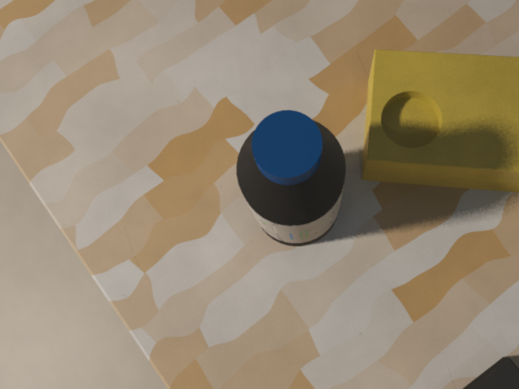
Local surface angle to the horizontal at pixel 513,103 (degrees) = 0
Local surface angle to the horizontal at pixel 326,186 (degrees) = 62
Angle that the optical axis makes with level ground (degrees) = 76
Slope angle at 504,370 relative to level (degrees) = 1
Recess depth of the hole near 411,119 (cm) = 1.0
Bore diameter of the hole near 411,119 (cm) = 3.4
